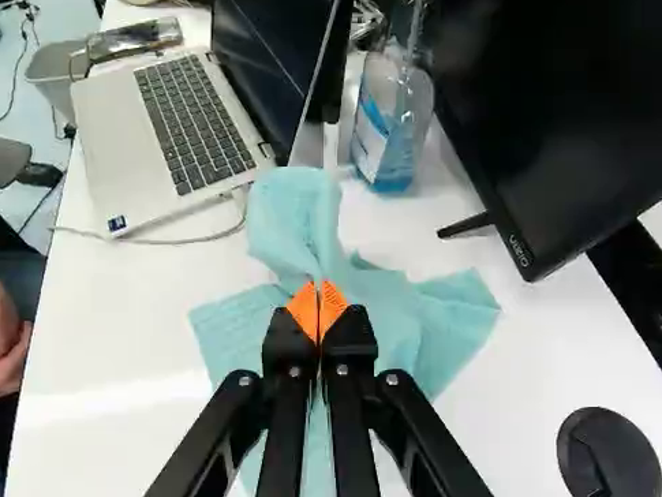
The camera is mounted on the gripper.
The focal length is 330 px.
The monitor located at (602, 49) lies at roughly 8.3 inches from the camera.
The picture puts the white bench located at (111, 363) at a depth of 12.0 inches.
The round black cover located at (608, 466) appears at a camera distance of 11.2 inches.
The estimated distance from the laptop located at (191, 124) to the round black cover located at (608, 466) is 22.8 inches.
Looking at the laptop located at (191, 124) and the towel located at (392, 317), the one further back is the laptop.
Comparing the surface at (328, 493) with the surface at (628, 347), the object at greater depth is the surface at (628, 347).
